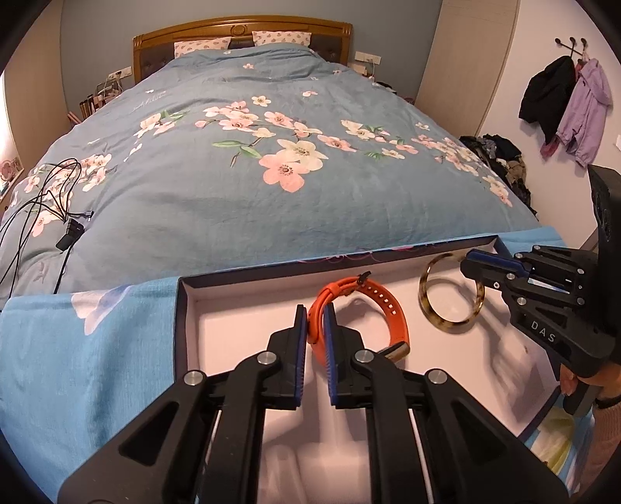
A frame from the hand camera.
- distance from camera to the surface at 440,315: 170mm
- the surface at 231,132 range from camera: 386mm
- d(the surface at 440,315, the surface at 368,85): 1280mm
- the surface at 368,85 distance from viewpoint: 1030mm
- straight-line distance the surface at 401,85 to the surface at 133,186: 2515mm
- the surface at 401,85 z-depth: 1876mm
